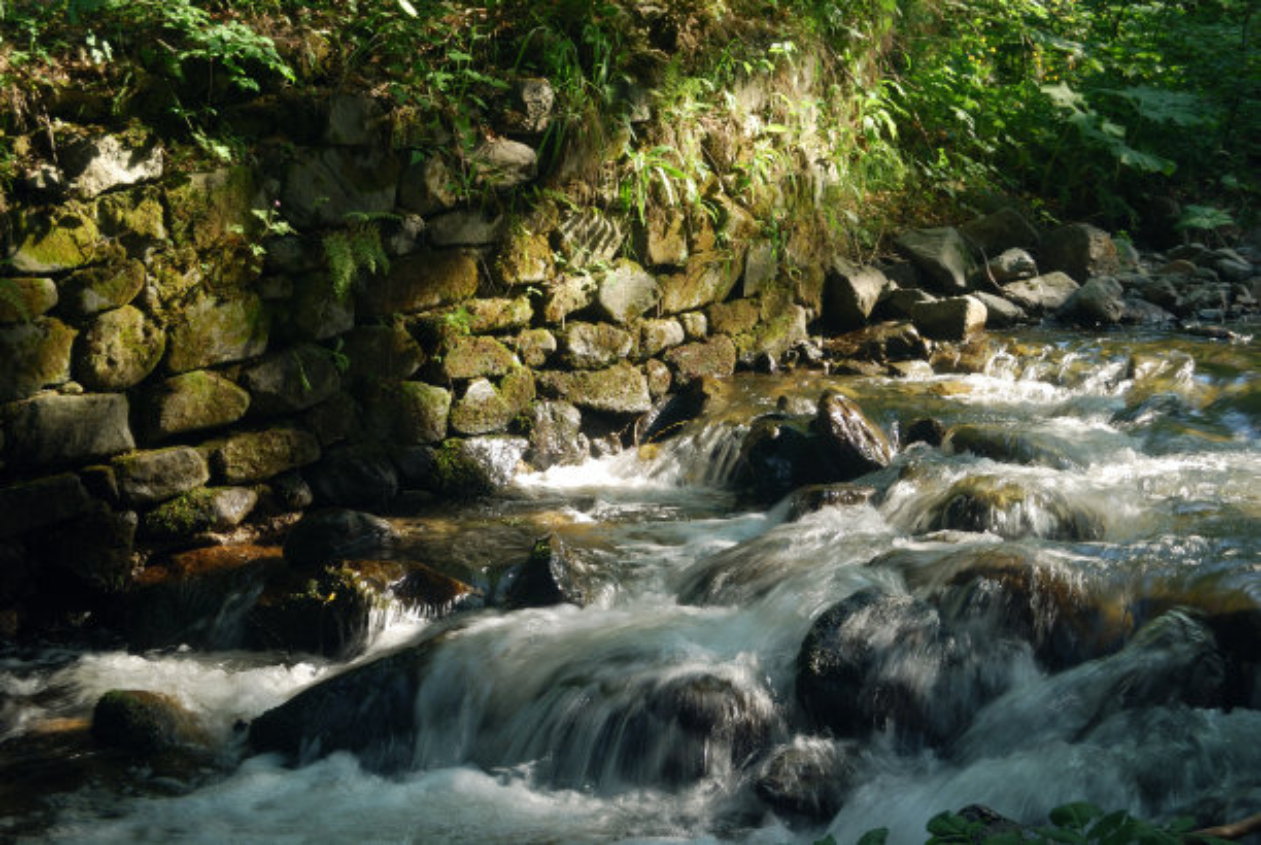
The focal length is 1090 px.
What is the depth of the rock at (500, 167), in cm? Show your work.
Edges: (471, 163), (538, 163)
Physical size ≈ 35.4 cm
Size in the image = 538 − 471 = 67 px
Distance = focal length × physical size ÷ size in the image = 1090 × 35.4 ÷ 67 = 575.9 cm
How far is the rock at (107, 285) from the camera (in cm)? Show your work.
Edges: (58, 299), (145, 279)
Physical size ≈ 37.6 cm
Size in the image = √((145 − 58)² + (299 − 279)²) = 89 px
Distance = focal length × physical size ÷ size in the image = 1090 × 37.6 ÷ 89 = 460.5 cm
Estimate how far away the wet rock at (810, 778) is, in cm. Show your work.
Edges: (753, 782), (854, 782)
Physical size ≈ 30.6 cm
Size in the image = 854 − 753 = 101 px
Distance = focal length × physical size ÷ size in the image = 1090 × 30.6 ÷ 101 = 330.2 cm
